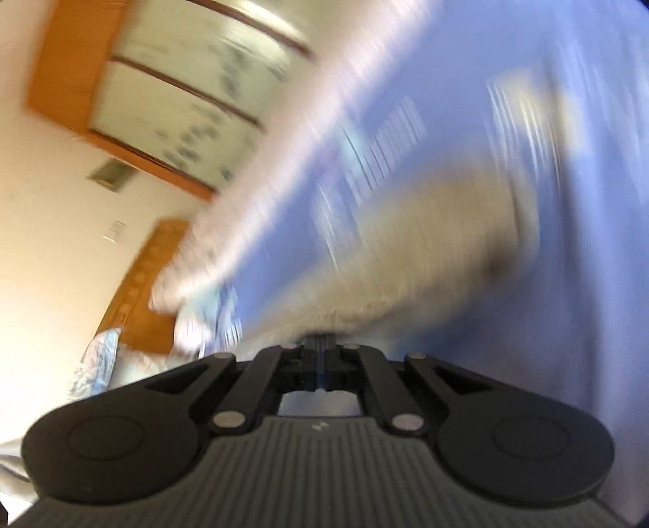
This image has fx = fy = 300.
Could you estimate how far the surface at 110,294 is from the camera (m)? 1.357 m.
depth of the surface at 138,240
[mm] It's 1691 mm away.
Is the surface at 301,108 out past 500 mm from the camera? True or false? True
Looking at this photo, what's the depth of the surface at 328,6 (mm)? It's 1451 mm away.
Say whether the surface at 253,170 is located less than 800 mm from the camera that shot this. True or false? False
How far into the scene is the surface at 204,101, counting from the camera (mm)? 1868 mm from the camera.
